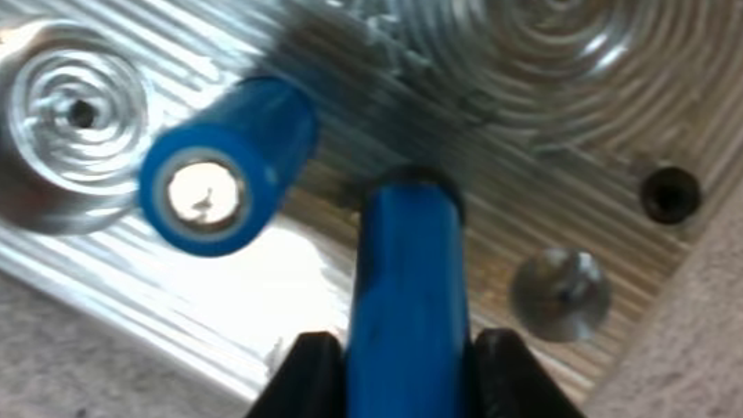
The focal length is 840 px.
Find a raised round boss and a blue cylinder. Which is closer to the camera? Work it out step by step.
Raised round boss: at (54, 122), depth ≈ 15.7 cm
Blue cylinder: at (408, 302), depth ≈ 11.1 cm
Comparison: 11.1 < 15.7
Answer: blue cylinder
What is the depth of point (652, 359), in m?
0.219
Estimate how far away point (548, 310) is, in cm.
15.7
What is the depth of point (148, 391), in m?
0.229
